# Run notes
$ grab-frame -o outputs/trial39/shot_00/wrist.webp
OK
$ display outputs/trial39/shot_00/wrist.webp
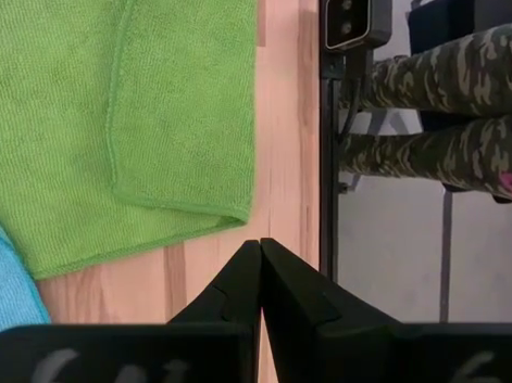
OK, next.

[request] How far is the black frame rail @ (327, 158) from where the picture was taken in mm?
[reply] 323
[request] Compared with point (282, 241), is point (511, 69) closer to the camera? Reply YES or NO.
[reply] NO
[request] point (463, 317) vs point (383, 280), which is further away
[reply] point (463, 317)
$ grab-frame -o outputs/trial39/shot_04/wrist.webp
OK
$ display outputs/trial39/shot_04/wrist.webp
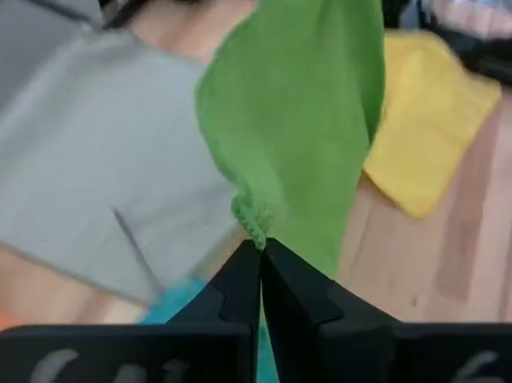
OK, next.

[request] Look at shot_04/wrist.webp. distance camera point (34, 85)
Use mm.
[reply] 442
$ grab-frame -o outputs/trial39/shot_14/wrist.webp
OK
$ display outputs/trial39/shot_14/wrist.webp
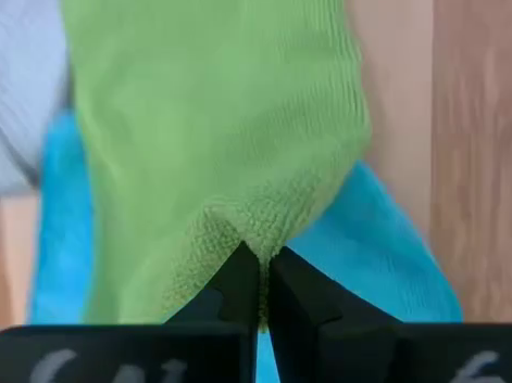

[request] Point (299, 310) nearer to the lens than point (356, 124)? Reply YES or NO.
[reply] YES
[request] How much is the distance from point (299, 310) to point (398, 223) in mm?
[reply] 120
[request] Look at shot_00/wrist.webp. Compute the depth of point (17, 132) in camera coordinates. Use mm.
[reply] 199
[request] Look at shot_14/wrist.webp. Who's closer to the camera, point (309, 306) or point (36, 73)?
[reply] point (309, 306)
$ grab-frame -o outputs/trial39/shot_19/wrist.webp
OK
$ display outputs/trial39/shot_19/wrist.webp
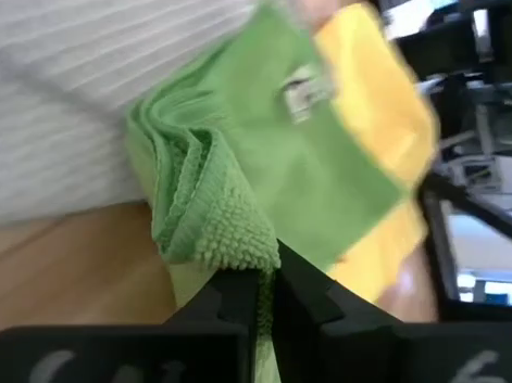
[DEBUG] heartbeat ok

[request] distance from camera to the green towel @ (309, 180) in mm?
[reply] 197
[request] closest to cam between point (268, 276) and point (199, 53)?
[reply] point (268, 276)
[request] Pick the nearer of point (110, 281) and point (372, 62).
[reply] point (110, 281)
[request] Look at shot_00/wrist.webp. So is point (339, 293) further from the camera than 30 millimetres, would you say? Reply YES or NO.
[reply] YES
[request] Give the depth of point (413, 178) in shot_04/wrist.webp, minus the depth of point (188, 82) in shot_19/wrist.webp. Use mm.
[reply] 321
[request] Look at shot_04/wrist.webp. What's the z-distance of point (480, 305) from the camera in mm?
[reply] 418
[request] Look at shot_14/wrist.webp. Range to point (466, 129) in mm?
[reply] 169
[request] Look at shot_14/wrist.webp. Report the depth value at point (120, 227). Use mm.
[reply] 193
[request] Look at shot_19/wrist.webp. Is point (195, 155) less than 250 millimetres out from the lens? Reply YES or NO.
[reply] YES
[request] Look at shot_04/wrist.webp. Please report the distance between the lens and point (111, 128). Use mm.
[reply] 454
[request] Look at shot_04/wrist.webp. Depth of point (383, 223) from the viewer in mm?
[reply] 449
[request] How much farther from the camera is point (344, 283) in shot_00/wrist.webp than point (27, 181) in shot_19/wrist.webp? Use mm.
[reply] 1358
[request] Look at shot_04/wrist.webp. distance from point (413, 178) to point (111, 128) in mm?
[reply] 405
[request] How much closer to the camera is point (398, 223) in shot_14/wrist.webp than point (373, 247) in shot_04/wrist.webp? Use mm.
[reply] 261
